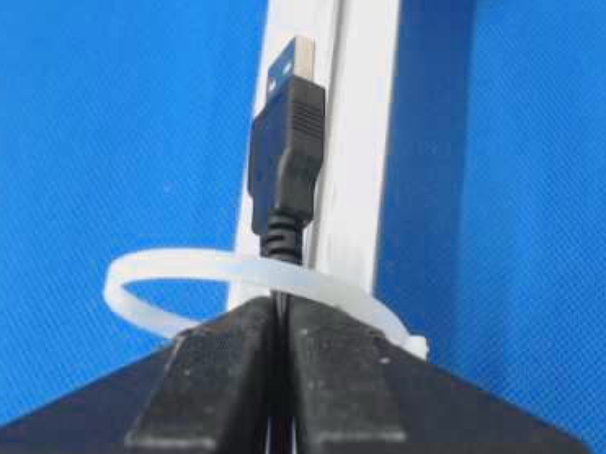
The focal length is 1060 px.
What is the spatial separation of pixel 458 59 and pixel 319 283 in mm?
132

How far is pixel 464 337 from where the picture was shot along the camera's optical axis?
0.23 metres

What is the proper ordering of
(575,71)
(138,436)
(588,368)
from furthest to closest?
(575,71)
(588,368)
(138,436)

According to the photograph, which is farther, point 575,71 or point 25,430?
point 575,71

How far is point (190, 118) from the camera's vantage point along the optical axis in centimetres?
25.2

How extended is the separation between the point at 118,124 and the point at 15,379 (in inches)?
2.56

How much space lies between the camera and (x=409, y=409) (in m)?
0.10

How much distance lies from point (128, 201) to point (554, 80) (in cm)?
10.8

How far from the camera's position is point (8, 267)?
233mm

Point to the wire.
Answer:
[286,169]

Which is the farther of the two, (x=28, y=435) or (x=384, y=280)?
(x=384, y=280)

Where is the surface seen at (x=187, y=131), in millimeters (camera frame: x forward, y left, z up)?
(251, 27, 22)

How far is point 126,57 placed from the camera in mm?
258

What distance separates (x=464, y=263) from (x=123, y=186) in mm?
80

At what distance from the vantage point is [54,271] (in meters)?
0.23

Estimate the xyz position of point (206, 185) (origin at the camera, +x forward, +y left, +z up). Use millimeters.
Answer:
(245, 22, 10)

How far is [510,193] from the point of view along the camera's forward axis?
0.25 meters

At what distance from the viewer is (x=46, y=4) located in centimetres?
26.4
